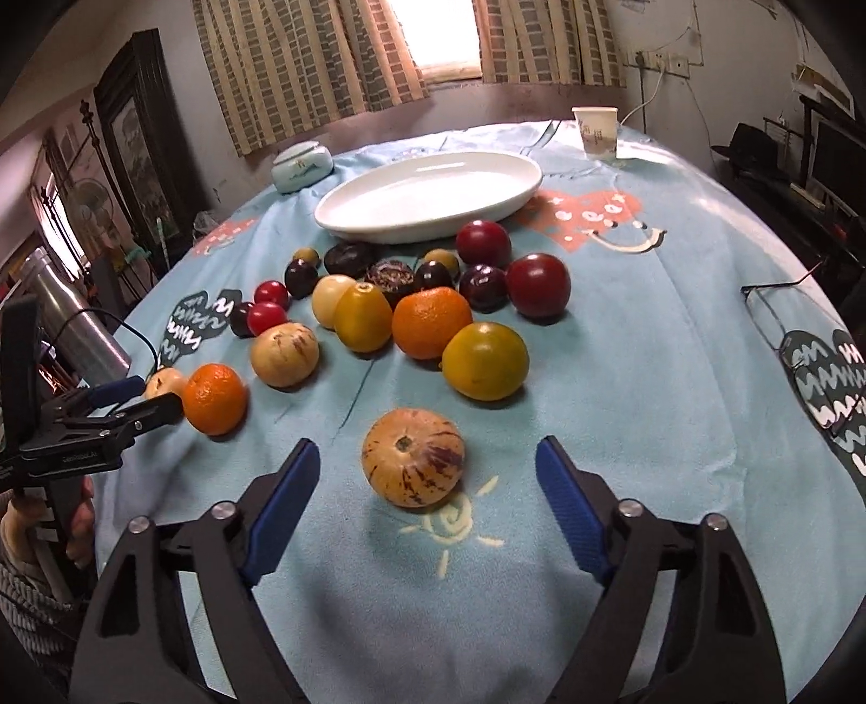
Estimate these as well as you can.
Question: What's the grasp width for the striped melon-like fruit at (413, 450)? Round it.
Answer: Around 0.04 m.

